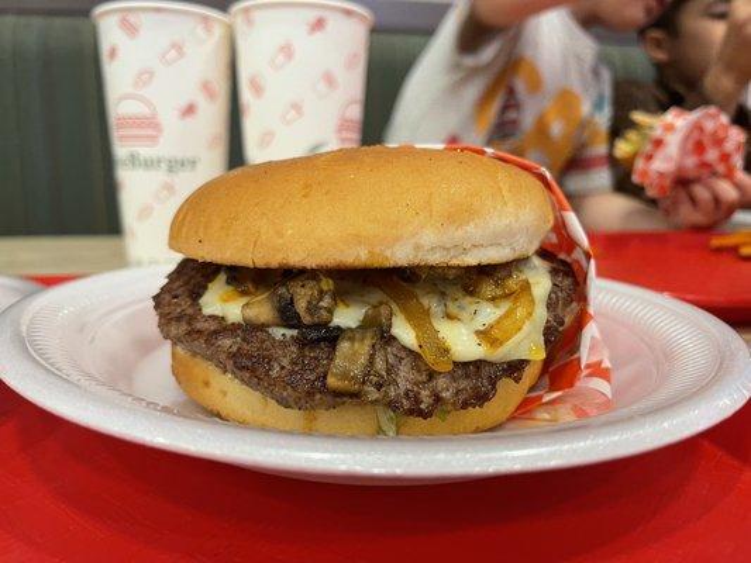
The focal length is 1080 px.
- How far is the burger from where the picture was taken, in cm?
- Maybe 31.3 cm.
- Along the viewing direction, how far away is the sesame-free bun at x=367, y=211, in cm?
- Depth: 29.7 cm.
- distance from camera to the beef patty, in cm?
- Roughly 30.0 cm.
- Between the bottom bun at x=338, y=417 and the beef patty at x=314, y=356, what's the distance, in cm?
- I get 1.8 cm.
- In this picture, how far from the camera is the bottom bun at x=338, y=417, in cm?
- I'd say 29.9 cm.
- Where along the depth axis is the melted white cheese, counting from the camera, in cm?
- Around 31.0 cm.
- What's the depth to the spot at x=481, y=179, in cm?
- 31.6 cm from the camera.
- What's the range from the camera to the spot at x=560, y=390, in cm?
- 35.0 cm from the camera.
